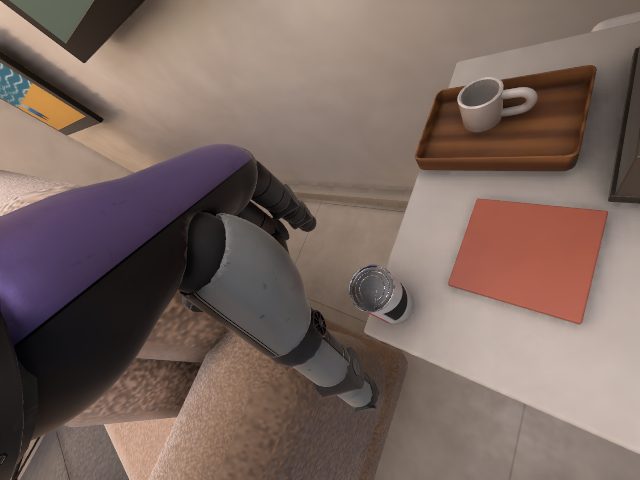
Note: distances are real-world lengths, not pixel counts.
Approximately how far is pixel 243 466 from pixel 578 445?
1029mm

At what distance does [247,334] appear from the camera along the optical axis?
0.469 ft

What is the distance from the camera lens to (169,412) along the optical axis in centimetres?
47.5

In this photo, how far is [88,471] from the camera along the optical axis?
1936 millimetres

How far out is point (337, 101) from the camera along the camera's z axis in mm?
991

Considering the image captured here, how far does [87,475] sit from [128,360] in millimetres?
2901

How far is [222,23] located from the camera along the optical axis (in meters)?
0.866

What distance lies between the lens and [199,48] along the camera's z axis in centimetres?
101.0

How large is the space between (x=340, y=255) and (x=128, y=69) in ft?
4.622

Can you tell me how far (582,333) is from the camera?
0.256 meters

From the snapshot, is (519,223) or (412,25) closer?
(519,223)

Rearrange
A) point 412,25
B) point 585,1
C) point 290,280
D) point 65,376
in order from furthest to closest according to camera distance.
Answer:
1. point 412,25
2. point 585,1
3. point 290,280
4. point 65,376

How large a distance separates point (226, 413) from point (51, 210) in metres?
0.378

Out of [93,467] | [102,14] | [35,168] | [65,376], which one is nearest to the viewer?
[65,376]

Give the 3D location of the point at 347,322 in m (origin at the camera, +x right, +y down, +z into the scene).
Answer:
(0.136, 0.409, 1.361)

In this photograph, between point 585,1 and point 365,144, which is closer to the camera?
point 585,1

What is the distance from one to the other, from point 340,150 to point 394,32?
0.609 m

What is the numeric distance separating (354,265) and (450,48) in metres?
1.011

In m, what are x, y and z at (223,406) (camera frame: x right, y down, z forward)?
(-0.132, 0.227, 0.375)

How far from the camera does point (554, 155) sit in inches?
12.88

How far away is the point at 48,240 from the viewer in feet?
0.247

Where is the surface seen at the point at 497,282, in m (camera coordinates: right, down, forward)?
(0.195, 0.047, 0.302)

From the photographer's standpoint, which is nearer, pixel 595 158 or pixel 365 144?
pixel 595 158
